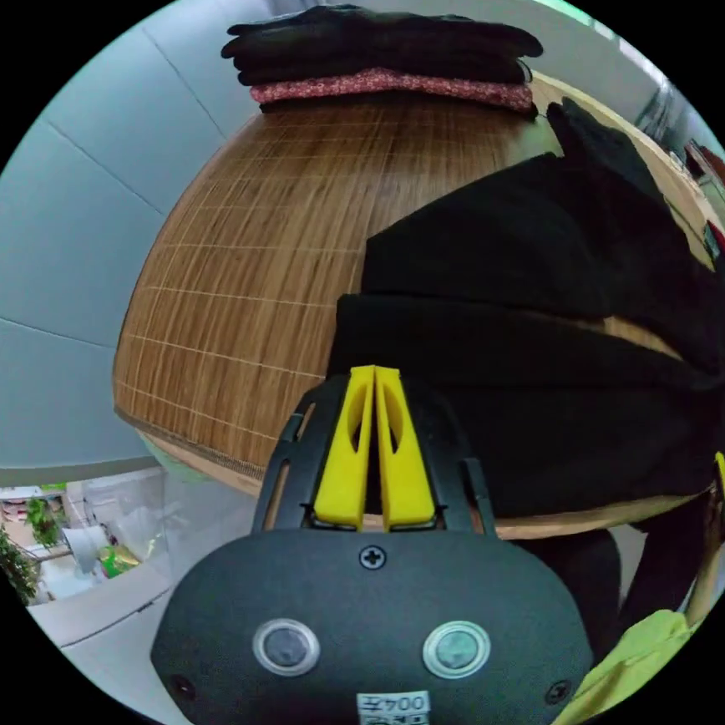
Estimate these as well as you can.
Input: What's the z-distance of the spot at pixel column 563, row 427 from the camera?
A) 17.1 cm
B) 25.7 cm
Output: A)
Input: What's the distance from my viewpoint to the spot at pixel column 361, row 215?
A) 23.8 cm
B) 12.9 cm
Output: A)
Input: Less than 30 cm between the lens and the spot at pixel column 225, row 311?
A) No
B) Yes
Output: B)
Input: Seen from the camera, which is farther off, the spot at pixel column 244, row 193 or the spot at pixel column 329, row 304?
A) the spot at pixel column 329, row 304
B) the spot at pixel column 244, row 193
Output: B)
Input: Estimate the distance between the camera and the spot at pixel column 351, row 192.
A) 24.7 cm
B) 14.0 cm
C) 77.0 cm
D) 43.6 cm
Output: A)
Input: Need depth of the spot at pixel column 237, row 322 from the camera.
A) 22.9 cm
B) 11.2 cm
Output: A)
